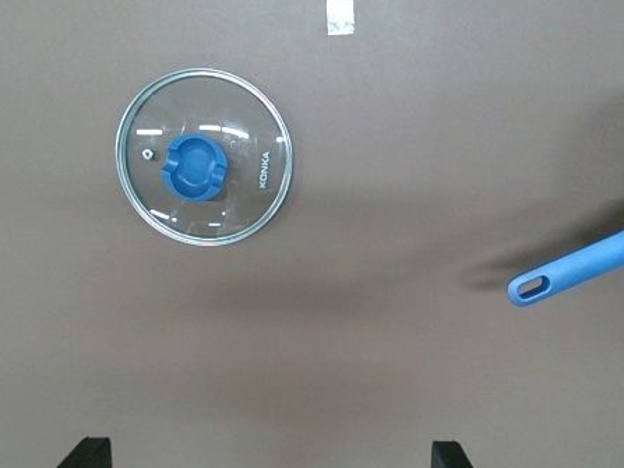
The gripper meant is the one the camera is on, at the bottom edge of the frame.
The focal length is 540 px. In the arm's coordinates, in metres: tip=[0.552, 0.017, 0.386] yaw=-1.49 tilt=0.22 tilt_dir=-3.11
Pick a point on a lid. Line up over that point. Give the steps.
Lid: pixel (203, 157)
Spot straight below the gripper: (301, 188)
Error right in the image ≈ -0.085 m
Error up in the image ≈ 0.040 m
Image right, in the arm's axes = (cos(yaw), sin(yaw)) = (cos(-1.49), sin(-1.49)) = (0.081, -0.997)
Image up, in the arm's axes = (-sin(yaw), cos(yaw)) = (0.997, 0.081)
Move = error right × image right + error up × image up = -0.085 × (0.081, -0.997) + 0.040 × (0.997, 0.081) = (0.033, 0.088) m
Target = tip + move = (0.552, 0.017) + (0.033, 0.088) = (0.585, 0.105) m
Length of the move = √(0.033² + 0.088²) = 0.094 m
Lined up before moving (within 0.02 m)? 0.094 ≥ 0.02, so no
